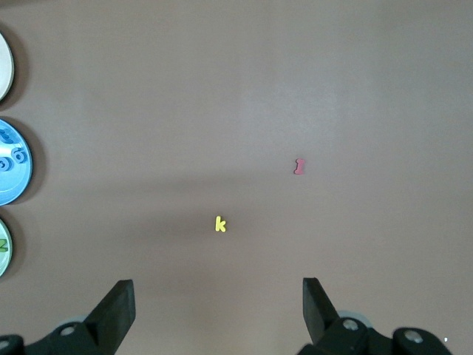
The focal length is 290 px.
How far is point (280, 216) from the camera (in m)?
0.625
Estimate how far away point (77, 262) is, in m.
0.659
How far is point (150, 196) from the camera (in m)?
0.633
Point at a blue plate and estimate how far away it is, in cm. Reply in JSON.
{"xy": [15, 155], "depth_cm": 62.2}
